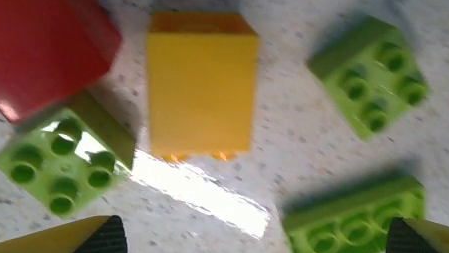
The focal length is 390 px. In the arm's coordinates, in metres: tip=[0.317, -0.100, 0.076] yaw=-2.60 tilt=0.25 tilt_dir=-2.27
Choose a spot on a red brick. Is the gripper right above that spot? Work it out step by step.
Red brick: pixel (21, 35)
Going straight down, the gripper lands at: (231, 163)
Error right in the image ≈ -0.053 m
Error up in the image ≈ 0.044 m
Image right, in the arm's axes = (cos(yaw), sin(yaw)) = (cos(-2.60), sin(-2.60)) = (-0.857, -0.516)
Image up, in the arm's axes = (-sin(yaw), cos(yaw)) = (0.516, -0.857)
Move = error right * image right + error up * image up = -0.053 * (-0.857, -0.516) + 0.044 * (0.516, -0.857) = (0.068, -0.010) m
Goal = tip + move = (0.317, -0.100) + (0.068, -0.010) = (0.385, -0.110) m
Distance to move = sqrt(0.068^2 + (-0.010)^2) = 0.069 m
Lined up (within 0.02 m)? 0.069 >= 0.02, so no
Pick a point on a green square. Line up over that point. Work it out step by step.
Green square: pixel (63, 155)
Going straight down, the gripper lands at: (231, 163)
Error right in the image ≈ -0.052 m
Error up in the image ≈ 0.005 m
Image right, in the arm's axes = (cos(yaw), sin(yaw)) = (cos(-2.60), sin(-2.60)) = (-0.857, -0.516)
Image up, in the arm's axes = (-sin(yaw), cos(yaw)) = (0.516, -0.857)
Move = error right * image right + error up * image up = -0.052 * (-0.857, -0.516) + 0.005 * (0.516, -0.857) = (0.047, 0.023) m
Goal = tip + move = (0.317, -0.100) + (0.047, 0.023) = (0.364, -0.077) m
Distance to move = sqrt(0.047^2 + 0.023^2) = 0.052 m
Lined up already (within 0.02 m)? 0.052 >= 0.02, so no
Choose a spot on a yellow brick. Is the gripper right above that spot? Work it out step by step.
Yellow brick: pixel (203, 83)
Going straight down, the gripper lands at: (231, 163)
Error right in the image ≈ -0.009 m
Error up in the image ≈ 0.028 m
Image right, in the arm's axes = (cos(yaw), sin(yaw)) = (cos(-2.60), sin(-2.60)) = (-0.857, -0.516)
Image up, in the arm's axes = (-sin(yaw), cos(yaw)) = (0.516, -0.857)
Move = error right * image right + error up * image up = -0.009 * (-0.857, -0.516) + 0.028 * (0.516, -0.857) = (0.022, -0.019) m
Goal = tip + move = (0.317, -0.100) + (0.022, -0.019) = (0.339, -0.119) m
Distance to move = sqrt(0.022^2 + (-0.019)^2) = 0.029 m
Lined up (within 0.02 m)? 0.029 >= 0.02, so no
